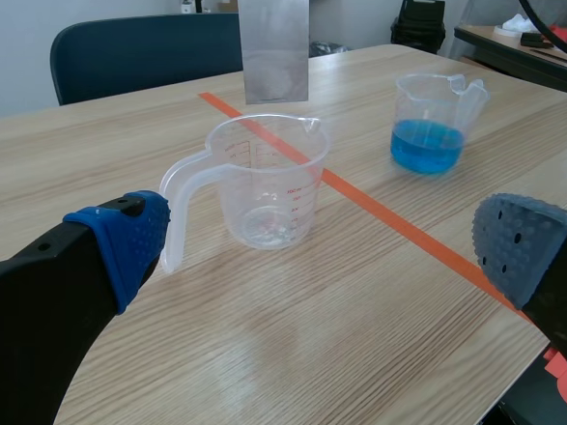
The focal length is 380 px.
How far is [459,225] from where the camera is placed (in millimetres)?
351

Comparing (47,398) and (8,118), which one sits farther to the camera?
(8,118)

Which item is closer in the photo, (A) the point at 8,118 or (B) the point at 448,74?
(A) the point at 8,118

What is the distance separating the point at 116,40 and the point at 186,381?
0.626 meters

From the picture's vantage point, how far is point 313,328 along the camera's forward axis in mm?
258

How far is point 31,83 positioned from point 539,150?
6.798 feet

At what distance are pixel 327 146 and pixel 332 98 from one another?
350 millimetres

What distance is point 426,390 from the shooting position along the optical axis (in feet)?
0.736

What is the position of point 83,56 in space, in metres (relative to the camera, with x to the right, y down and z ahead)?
(-0.330, -0.258, 0.624)

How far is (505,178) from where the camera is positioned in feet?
1.384

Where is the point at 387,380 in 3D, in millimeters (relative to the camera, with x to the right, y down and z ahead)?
(64, 102, 230)

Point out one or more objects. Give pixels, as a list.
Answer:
- plate (273, 39)
- blue beaker (432, 123)

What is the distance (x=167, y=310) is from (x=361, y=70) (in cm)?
61.0

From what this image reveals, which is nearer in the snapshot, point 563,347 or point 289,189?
point 563,347

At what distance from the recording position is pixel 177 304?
0.889 ft

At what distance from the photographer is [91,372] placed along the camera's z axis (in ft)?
0.748

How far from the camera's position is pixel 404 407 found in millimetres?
216

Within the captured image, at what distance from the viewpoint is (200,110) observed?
0.545 metres
